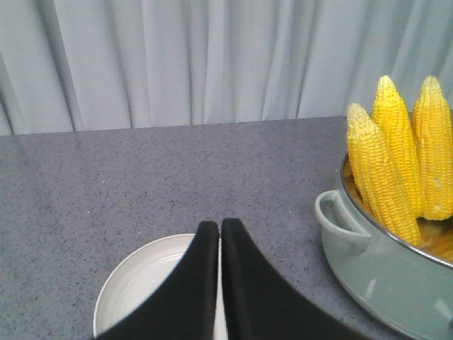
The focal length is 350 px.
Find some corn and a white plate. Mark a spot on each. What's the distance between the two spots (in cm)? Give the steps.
Corn: pixel (433, 134), depth ≈ 43.0 cm
White plate: pixel (140, 273), depth ≈ 43.8 cm
Difference across the image ≈ 39.7 cm
Depth difference = 43.8 - 43.0 = 0.8 cm
Distance = √(difference across the image² + depth difference²) = √(39.7² + 0.8²) = 39.7 cm
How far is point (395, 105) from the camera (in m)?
0.426
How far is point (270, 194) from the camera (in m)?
0.584
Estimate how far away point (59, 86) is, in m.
0.693
